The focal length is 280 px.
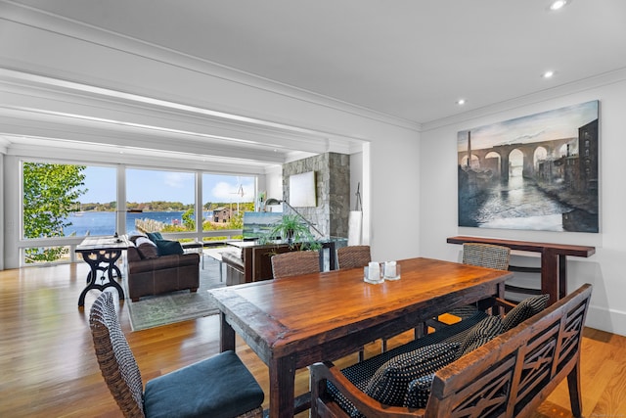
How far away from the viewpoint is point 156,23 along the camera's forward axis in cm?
209

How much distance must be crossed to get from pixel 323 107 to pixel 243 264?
7.64ft

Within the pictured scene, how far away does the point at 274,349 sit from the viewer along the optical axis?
116 cm

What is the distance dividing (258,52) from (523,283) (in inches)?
160

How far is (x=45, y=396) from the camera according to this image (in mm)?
2008

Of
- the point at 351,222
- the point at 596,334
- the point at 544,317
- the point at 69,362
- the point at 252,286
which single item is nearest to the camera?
the point at 544,317

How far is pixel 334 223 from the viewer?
5.60 m

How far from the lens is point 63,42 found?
2080 mm

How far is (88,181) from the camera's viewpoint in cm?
667

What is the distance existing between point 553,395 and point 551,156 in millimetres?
2561

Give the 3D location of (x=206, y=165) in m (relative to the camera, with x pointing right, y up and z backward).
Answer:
(-2.93, 1.19, -7.87)

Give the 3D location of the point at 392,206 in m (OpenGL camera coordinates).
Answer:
(1.25, 0.05, -4.46)

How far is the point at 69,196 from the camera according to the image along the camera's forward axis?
6.54m

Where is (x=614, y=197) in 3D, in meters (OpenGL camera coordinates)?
(3.11, 0.12, -2.94)

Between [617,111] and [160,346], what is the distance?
5135mm

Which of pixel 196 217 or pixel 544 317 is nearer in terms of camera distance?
pixel 544 317

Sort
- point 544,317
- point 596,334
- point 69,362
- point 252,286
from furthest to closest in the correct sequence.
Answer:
point 596,334
point 69,362
point 252,286
point 544,317

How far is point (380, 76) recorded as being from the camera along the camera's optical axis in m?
2.98

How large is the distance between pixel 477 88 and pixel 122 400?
4.06 metres

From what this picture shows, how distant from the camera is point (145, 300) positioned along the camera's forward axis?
409 cm

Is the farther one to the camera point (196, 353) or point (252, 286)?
point (196, 353)

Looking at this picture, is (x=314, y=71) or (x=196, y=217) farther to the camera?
(x=196, y=217)

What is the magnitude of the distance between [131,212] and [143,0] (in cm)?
604
